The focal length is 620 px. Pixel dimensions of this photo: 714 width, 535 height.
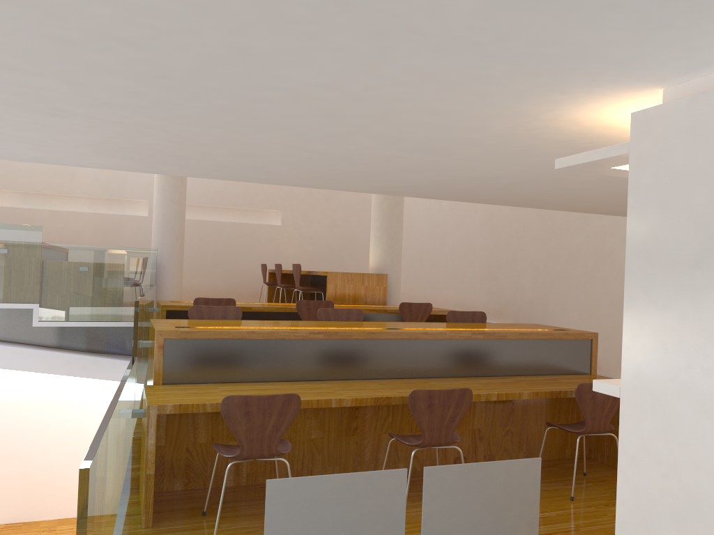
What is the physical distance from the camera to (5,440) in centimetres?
928

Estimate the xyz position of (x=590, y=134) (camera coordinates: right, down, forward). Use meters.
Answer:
(0.41, -0.23, 1.07)

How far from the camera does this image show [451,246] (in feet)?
31.7

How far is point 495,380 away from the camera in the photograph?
420 cm

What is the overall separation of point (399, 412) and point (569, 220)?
13.3 feet

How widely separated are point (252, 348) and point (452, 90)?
308 centimetres

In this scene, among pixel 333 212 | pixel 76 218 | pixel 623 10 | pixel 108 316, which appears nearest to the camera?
pixel 623 10

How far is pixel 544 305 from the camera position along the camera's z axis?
7.48 metres

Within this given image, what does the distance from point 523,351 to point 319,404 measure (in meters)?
1.78

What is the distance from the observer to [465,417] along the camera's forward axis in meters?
4.22

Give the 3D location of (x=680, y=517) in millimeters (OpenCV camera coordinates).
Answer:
(382, 297, 731)

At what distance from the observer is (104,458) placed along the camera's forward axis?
1933 millimetres

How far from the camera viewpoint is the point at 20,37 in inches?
28.4

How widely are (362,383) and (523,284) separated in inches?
179

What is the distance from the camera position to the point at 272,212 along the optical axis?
10.9m

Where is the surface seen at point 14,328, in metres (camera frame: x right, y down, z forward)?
(-3.43, 0.61, 6.19)

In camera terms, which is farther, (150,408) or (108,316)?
(108,316)

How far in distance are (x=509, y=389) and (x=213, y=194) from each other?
7.57 metres

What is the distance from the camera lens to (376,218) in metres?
8.03

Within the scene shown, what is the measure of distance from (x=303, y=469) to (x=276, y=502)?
2055 mm

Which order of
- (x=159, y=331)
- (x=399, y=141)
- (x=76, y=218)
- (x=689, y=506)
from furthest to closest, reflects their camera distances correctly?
(x=76, y=218)
(x=159, y=331)
(x=399, y=141)
(x=689, y=506)

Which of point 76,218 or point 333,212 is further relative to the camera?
point 333,212

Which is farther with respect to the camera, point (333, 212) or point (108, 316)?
point (333, 212)
